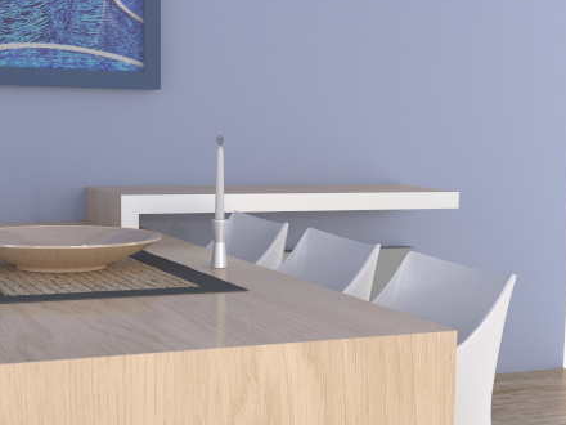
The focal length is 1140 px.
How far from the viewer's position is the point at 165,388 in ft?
6.19

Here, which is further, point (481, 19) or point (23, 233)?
point (481, 19)

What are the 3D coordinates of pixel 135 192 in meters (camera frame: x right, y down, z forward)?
(-0.50, -0.07, 3.91)

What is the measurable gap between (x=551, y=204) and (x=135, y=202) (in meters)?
2.07

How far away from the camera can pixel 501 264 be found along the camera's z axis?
4935 millimetres

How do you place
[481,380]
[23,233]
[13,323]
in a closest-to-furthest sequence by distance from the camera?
[13,323]
[481,380]
[23,233]

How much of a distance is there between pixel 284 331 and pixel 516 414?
2446mm

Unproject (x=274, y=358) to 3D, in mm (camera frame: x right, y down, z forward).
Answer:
(-14, 252, 1962)

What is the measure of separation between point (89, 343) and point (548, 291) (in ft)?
11.3

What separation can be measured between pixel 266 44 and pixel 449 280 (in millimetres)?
1995

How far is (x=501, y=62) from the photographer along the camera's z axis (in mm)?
4848

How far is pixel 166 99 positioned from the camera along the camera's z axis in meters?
4.28

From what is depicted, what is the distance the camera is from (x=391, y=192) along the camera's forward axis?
13.7 ft

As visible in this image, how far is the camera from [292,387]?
1979mm

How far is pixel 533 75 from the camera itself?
4.92 meters

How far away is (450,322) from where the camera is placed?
2617 millimetres

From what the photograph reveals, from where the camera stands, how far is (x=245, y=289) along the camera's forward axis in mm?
2557

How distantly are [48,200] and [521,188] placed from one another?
205 centimetres

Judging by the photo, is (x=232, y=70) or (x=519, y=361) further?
(x=519, y=361)

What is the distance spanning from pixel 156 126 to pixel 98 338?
2344 mm

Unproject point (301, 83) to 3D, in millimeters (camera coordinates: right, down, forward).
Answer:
(75, -504, 4491)

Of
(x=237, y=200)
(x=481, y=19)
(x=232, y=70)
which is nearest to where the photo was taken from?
(x=237, y=200)
